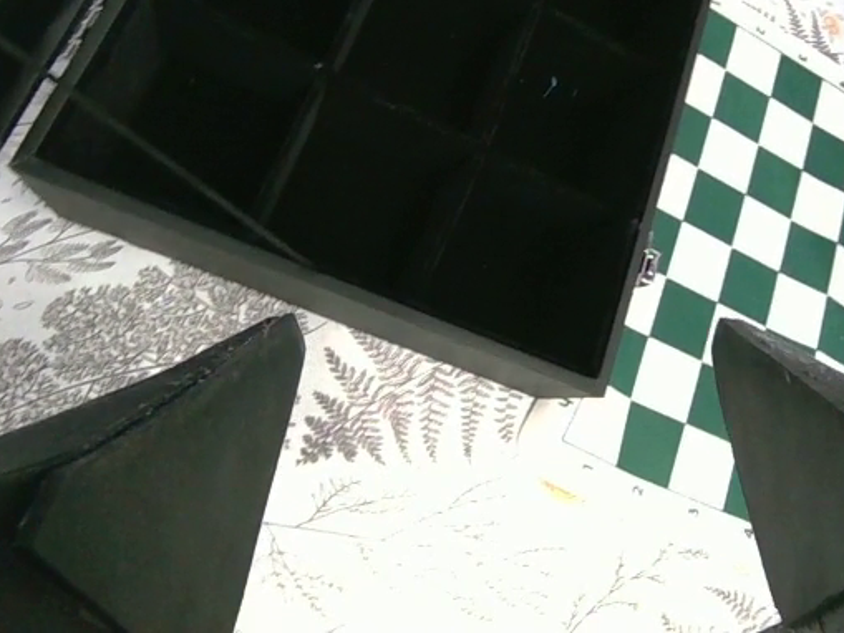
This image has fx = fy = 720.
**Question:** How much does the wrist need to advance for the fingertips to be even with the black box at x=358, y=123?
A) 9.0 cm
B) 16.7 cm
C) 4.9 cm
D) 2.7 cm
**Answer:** B

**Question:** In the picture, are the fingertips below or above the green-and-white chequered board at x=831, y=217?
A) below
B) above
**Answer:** A

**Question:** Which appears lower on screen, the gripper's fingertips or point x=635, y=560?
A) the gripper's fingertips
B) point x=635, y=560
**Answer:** B

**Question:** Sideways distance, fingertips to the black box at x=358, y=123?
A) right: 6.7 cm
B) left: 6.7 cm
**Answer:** B

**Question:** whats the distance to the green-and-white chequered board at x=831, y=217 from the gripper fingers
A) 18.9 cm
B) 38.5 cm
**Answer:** B

